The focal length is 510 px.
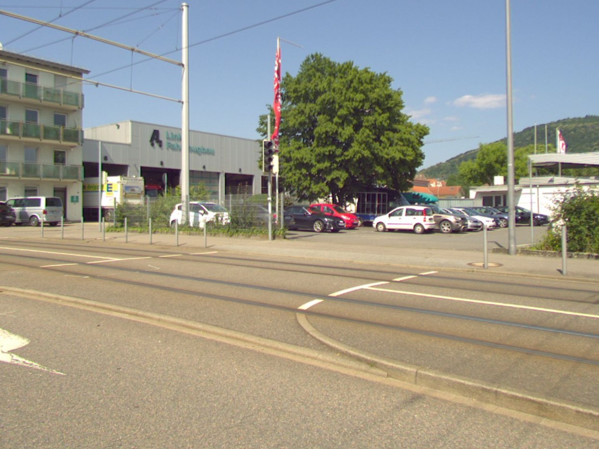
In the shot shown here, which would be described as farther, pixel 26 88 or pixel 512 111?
pixel 26 88

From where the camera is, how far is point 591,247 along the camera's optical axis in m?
12.4

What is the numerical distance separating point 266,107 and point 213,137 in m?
13.2

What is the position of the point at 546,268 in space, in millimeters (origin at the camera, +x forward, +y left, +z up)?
(10983, -5137, -869)

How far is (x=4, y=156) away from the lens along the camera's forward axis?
34804 millimetres

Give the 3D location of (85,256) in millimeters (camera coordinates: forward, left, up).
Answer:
(13870, 5937, -874)

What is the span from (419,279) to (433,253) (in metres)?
4.39

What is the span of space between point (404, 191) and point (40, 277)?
1207 inches

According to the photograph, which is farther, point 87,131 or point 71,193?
point 87,131

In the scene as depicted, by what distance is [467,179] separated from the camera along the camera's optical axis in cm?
7046

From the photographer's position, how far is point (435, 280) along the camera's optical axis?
9373mm

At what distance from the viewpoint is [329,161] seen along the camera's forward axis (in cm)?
3449

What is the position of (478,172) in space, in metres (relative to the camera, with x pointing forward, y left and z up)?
(68.72, -23.68, 6.81)

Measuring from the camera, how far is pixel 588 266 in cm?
1121

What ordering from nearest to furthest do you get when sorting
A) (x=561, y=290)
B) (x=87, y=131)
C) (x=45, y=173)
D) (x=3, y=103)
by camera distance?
(x=561, y=290) < (x=3, y=103) < (x=45, y=173) < (x=87, y=131)

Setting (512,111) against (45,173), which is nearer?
(512,111)

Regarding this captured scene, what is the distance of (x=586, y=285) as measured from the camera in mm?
9043

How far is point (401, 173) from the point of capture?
121 feet

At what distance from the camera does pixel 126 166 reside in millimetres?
42849

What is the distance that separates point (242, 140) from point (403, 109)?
23.7 m

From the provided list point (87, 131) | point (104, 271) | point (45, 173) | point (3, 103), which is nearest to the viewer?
point (104, 271)

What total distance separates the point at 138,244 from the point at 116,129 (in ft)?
95.6

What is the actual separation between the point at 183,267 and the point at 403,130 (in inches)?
1032
